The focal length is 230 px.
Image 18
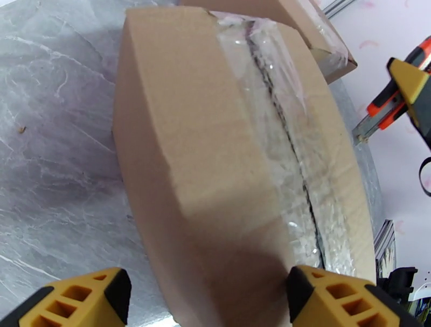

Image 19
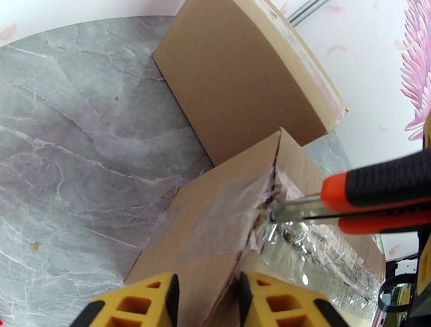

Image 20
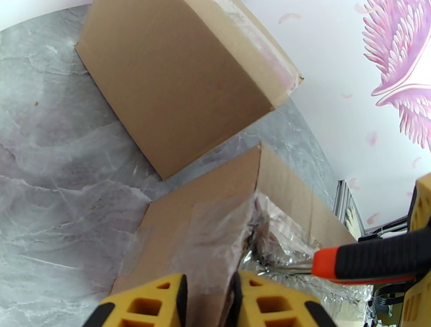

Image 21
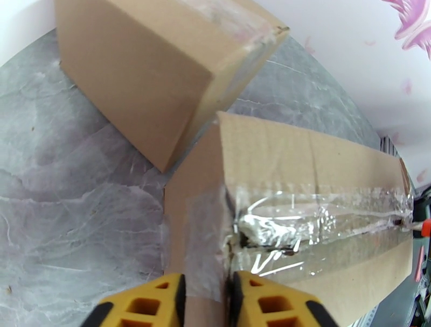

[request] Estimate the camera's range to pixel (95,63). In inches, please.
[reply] Roughly 7.0 inches from the viewpoint.
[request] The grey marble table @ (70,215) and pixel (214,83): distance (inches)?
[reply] About 7.8 inches, straight-line.
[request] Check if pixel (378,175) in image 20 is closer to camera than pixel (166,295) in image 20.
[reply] No
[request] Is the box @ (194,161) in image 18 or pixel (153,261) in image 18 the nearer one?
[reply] The box @ (194,161) in image 18, it seems.
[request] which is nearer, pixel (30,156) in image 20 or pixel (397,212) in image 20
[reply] Pixel (30,156) in image 20 is in front.
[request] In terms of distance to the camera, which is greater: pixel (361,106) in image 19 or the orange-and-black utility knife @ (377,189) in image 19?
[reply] That's pixel (361,106) in image 19.
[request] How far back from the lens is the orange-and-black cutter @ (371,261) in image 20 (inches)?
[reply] The camera is 2.1 inches from the orange-and-black cutter @ (371,261) in image 20.
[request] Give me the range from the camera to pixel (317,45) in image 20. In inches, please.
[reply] Estimated at 21.4 inches.
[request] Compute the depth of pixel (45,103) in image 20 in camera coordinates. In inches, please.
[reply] Roughly 7.6 inches from the viewpoint.
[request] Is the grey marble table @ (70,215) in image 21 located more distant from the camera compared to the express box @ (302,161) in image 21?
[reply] Yes
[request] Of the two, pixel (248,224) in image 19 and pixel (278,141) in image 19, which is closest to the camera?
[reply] Pixel (248,224) in image 19 is nearer.
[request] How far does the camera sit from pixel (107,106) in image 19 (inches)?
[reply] That's 9.9 inches.
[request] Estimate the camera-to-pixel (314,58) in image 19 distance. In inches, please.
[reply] About 9.7 inches.
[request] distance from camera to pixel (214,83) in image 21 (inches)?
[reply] It's 4.8 inches away.
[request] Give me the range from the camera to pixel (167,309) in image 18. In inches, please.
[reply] Around 8.1 inches.
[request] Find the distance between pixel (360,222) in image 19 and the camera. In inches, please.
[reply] Depth: 2.6 inches.
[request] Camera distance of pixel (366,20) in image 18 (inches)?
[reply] The camera is 17.7 inches from pixel (366,20) in image 18.
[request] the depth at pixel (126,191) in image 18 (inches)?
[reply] Maybe 8.2 inches.
